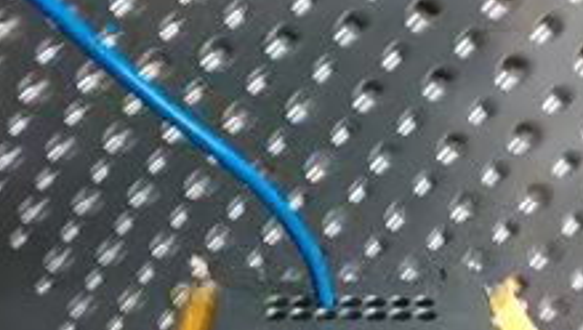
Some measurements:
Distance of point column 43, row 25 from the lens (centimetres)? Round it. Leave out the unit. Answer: 24
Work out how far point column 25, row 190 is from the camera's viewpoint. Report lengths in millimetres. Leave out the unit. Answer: 269
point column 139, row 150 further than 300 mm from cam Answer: No.
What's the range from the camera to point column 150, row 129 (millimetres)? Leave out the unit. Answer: 248
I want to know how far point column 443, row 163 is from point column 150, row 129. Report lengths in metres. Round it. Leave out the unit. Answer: 0.09
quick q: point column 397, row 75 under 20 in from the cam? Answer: Yes.
